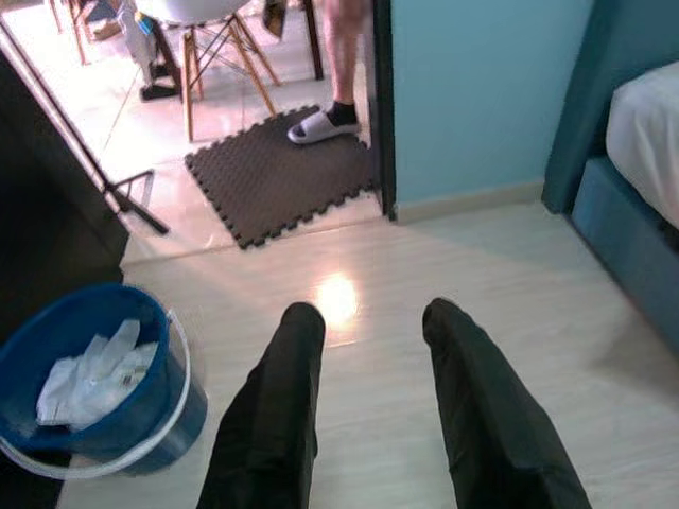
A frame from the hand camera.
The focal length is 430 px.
Prompt: Give me the range from the camera to the spot at pixel (74,363).
Response: 819 mm

Prompt: Seen from the camera, which is farther off, the spot at pixel (241,182) or the spot at pixel (371,292)?
Response: the spot at pixel (241,182)

Prompt: What distance is there between the spot at pixel (241,182) and the spot at pixel (521,302)?
Response: 873 mm

Prompt: Let me know whether the spot at pixel (118,223) is farther from the camera than 3000 mm. Return a boolean.
Response: false

